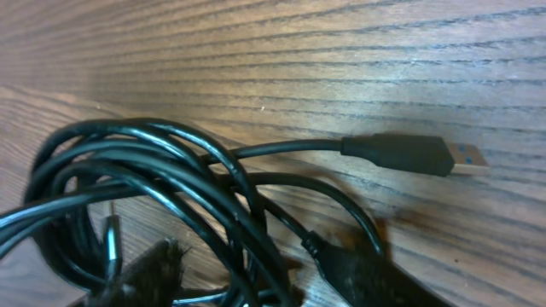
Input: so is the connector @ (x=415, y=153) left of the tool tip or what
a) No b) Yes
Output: a
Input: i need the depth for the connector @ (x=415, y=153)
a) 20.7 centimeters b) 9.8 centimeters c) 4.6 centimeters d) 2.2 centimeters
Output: b
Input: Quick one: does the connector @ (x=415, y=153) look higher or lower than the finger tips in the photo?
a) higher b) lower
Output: a
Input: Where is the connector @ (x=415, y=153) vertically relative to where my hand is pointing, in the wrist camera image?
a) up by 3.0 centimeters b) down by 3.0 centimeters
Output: a
